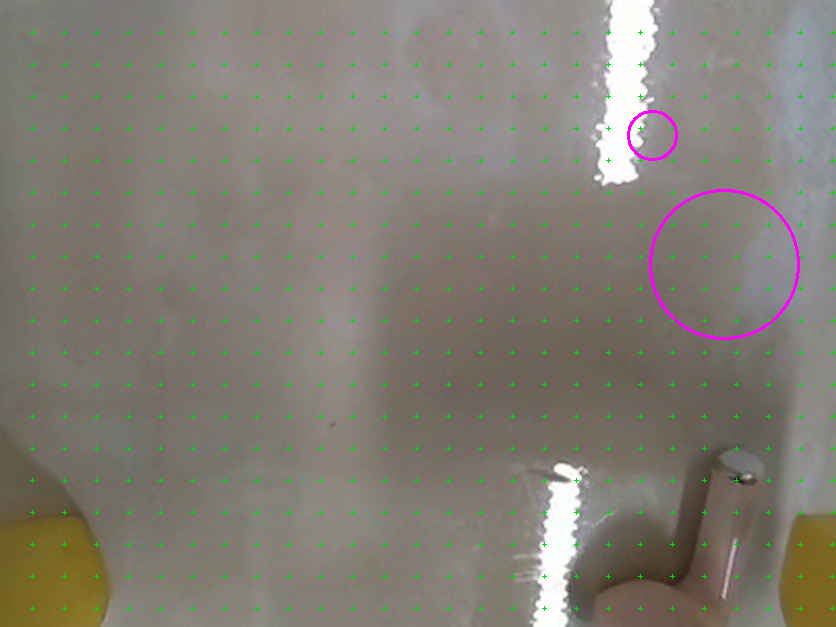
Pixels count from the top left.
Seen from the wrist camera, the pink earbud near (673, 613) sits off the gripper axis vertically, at 1.1 centimeters down.
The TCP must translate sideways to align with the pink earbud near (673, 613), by 2.9 centimeters to the right.
